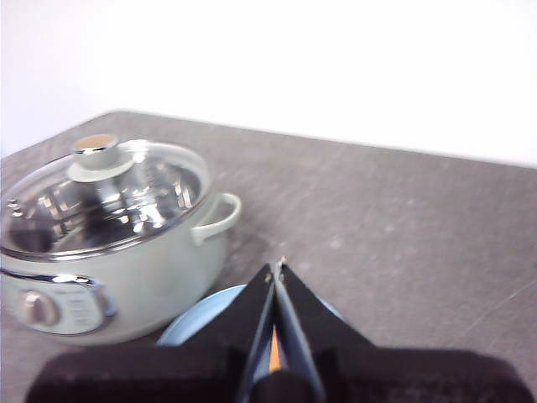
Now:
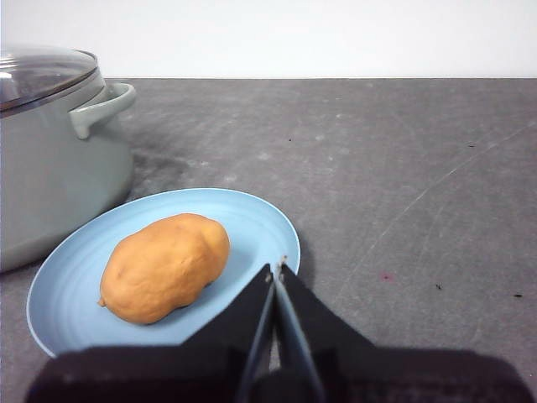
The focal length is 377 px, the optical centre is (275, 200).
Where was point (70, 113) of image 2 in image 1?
[192, 229]
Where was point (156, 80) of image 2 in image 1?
[244, 130]
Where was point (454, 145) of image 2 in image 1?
[520, 262]
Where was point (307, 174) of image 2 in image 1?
[374, 273]
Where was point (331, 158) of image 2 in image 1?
[398, 257]
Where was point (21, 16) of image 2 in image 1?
[136, 61]
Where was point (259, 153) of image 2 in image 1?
[332, 239]
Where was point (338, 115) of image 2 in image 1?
[410, 201]
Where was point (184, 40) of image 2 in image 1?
[273, 99]
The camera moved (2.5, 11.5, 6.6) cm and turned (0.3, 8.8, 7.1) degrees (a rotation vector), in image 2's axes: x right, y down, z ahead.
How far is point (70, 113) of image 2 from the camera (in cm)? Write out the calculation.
Match in image 1: (192, 229)
Lens distortion: small
With the camera's turn undone = (192, 229) rotated by (-0.3, -8.8, -7.1) degrees = (133, 247)
Shift in y = 247 - 113 = 134 px
Pixels from centre = 247 - 200 = 47 px
Depth = (focal length * move down - pixels from centre * move ahead) / shift = (377 * 11.5 - 47 * 6.6) / 134 = (4335.5 - 310.2) / 134 = 4025.3 / 134 = 30.0 cm
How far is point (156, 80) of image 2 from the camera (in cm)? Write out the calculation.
Match in image 1: (244, 130)
Lens distortion: small
With the camera's turn undone = (244, 130) rotated by (-0.3, -8.8, -7.1) degrees = (176, 138)
Shift in y = 138 - 80 = 58 px
Pixels from centre = 138 - 200 = -62 px
Depth = (focal length * move down - pixels from centre * move ahead) / shift = (377 * 11.5 - (-62) * 6.6) / 58 = (4335.5 - (-409.2)) / 58 = 4744.7 / 58 = 81.8 cm
